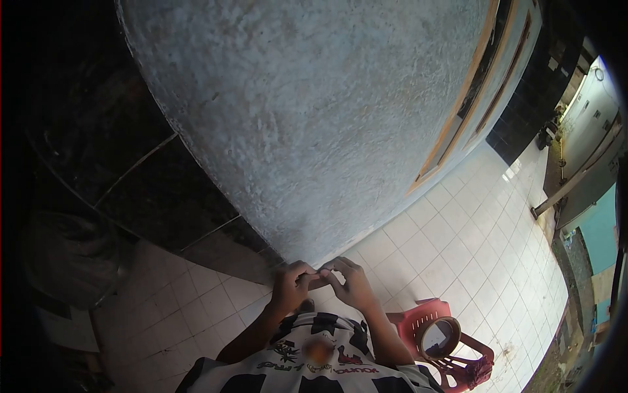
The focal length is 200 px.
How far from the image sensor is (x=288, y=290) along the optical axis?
393mm

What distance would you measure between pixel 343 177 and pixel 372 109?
0.225 m

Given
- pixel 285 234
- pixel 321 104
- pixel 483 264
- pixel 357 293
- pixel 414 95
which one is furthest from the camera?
pixel 483 264

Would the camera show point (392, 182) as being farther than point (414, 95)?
Yes

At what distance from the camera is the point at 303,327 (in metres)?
0.433

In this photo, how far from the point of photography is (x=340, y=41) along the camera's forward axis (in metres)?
0.226

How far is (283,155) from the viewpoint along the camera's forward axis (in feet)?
1.186

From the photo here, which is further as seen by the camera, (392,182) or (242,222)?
(392,182)

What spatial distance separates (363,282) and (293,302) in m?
0.155

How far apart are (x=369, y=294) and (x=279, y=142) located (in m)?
0.353

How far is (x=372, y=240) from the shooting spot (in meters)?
1.694

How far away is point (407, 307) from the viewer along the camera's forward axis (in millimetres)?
1399

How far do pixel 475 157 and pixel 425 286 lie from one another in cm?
200.2

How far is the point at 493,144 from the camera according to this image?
7.617 feet

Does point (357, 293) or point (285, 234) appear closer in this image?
point (357, 293)

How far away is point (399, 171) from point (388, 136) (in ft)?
1.079

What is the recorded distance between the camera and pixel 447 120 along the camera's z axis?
723mm

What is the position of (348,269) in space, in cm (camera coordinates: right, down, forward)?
(5.0, 14.6, 40.9)

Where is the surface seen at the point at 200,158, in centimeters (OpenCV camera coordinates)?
(-18.2, -6.2, 24.8)

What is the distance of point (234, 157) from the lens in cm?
29.2

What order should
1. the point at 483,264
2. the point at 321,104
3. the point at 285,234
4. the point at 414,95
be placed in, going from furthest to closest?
1. the point at 483,264
2. the point at 285,234
3. the point at 414,95
4. the point at 321,104

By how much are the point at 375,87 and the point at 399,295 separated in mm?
1606

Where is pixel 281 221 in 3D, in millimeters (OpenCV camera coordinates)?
(-121, 58, 558)
